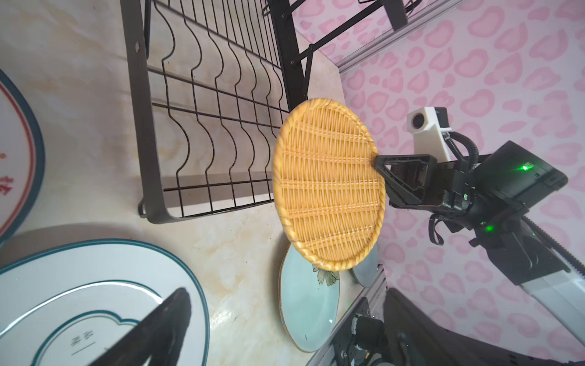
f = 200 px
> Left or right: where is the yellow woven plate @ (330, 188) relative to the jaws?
right
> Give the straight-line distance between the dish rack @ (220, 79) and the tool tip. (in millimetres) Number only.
329
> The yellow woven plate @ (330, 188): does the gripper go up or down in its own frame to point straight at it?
down
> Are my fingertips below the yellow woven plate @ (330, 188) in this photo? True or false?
True.
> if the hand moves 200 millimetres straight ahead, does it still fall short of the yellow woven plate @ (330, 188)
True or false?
False.
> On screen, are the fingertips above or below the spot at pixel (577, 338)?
Above.
